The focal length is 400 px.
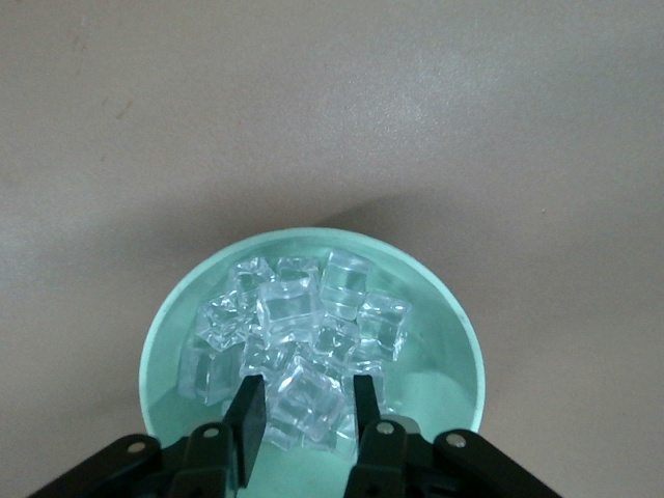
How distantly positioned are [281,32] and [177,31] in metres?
0.047

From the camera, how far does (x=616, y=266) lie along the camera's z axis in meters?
0.200

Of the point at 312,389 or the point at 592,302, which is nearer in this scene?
the point at 312,389

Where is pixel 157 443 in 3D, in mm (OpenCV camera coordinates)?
(-49, 53, 110)

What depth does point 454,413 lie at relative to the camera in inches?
6.60

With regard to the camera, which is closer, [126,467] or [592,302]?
[126,467]

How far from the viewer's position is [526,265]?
0.200m

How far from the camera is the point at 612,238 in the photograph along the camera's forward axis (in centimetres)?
19.7

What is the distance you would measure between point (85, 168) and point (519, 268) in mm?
219

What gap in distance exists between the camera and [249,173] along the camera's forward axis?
0.192m

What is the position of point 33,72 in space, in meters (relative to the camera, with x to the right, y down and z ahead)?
(-0.138, -0.082, 0.183)

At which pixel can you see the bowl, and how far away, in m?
(436, 394), 0.181 m

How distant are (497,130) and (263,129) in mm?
110

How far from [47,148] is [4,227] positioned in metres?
0.047

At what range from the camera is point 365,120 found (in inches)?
7.36

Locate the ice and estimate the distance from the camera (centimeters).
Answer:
(342, 301), 17.8 centimeters

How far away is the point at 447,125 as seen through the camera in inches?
7.37

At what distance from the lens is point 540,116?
18.6 centimetres

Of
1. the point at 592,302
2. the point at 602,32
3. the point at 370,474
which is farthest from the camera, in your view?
the point at 592,302
